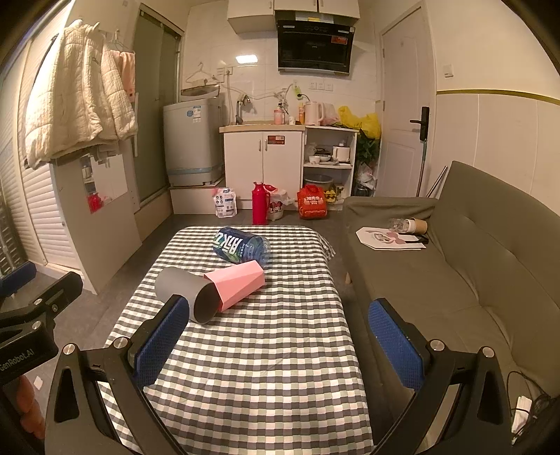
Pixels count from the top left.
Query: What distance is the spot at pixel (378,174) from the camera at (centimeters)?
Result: 204.7
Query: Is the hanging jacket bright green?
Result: No, it's cream-coloured.
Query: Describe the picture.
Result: Robot grippers with blue-padded fingers reach over a table with a black and white checked cloth and a few cup-like objects, with a sofa on the right and a small kitchen area behind.
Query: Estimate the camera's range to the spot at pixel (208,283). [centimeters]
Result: 30.5
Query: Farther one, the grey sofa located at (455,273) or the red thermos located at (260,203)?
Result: red thermos
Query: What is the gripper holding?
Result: Nothing.
